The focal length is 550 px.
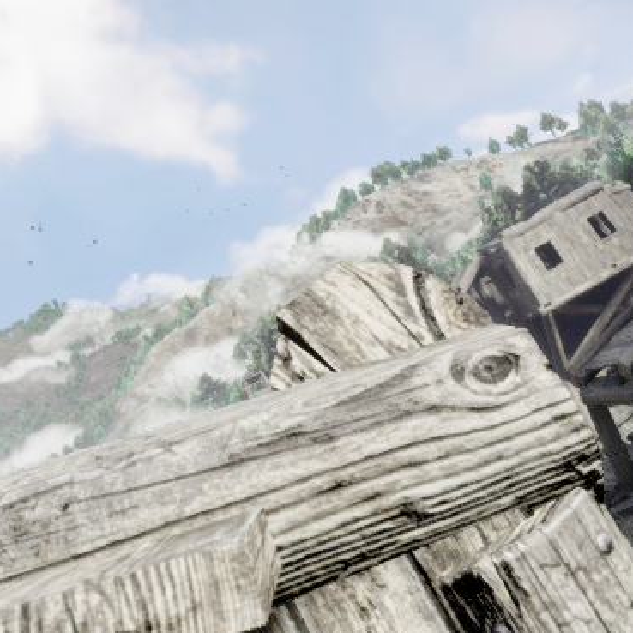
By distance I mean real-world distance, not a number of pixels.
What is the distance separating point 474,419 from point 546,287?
1910 centimetres

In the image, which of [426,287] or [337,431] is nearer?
[337,431]

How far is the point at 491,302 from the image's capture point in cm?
2307

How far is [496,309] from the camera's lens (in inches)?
905

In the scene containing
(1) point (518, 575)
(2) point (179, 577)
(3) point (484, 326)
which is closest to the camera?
(2) point (179, 577)

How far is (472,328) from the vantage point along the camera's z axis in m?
1.29

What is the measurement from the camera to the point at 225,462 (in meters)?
1.09

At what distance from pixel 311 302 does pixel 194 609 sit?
2.24 feet

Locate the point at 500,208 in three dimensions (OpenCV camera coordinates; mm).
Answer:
(25535, -14960, 72215)

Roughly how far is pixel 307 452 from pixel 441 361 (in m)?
0.32

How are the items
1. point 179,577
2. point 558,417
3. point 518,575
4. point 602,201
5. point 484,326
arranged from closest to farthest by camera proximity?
point 179,577, point 518,575, point 558,417, point 484,326, point 602,201

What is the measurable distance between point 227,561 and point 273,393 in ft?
1.62

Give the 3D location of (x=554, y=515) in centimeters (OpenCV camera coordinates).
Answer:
(44, 36, 100)

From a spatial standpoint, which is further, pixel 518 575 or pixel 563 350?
pixel 563 350

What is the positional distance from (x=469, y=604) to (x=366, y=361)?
1.70ft

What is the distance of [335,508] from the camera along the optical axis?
105 cm

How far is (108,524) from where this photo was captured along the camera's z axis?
1071mm

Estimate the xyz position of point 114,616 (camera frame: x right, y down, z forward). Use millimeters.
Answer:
(-256, 386, 798)

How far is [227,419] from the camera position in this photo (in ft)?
3.85

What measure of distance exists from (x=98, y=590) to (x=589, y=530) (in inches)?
32.4

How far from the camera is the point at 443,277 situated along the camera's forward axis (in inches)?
2528

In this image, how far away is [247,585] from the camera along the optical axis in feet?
2.61

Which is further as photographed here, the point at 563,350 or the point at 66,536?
the point at 563,350
